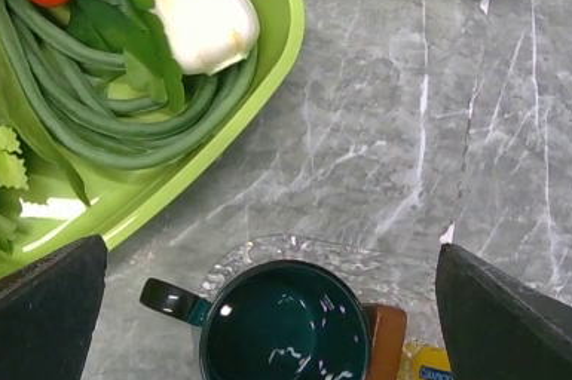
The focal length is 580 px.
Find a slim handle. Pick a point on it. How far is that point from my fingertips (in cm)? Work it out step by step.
Where the fingertips would meet: pixel (269, 254), depth ≈ 14.9 cm
Slim handle: pixel (167, 299), depth ≈ 29.6 cm
Ahead = object depth − fingertip depth = 29.6 − 14.9 = 14.7 cm
Right of the fingertips ≈ -5.8 cm
Down from the fingertips ≈ 4.1 cm
Total distance = √(ahead² + right² + down²) = √(14.7² + (-5.8)² + 4.1²) = 16.3 cm
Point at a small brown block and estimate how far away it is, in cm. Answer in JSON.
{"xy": [388, 321], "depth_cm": 31.4}
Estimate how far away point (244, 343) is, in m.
0.36
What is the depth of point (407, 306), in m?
0.41
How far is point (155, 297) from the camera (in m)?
0.30
